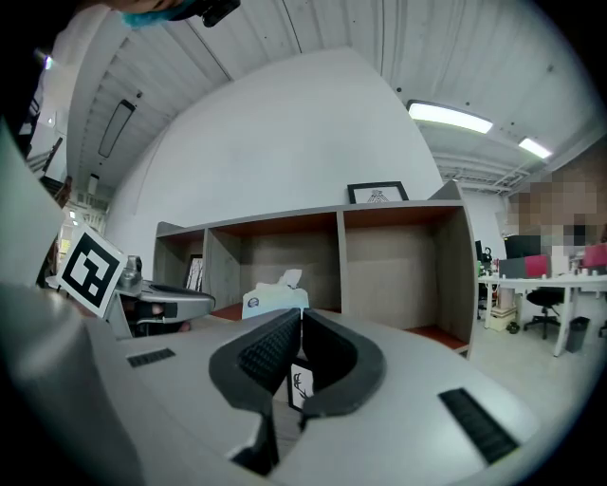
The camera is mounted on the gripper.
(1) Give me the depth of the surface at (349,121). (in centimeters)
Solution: 41.5 centimeters, roughly.
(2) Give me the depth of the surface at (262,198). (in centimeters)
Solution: 43.4 centimeters, roughly.
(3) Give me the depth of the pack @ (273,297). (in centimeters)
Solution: 25.8 centimeters, roughly.
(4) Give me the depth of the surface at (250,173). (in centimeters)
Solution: 46.7 centimeters, roughly.
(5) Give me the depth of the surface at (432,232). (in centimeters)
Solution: 29.2 centimeters, roughly.
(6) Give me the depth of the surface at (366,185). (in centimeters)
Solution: 35.5 centimeters, roughly.
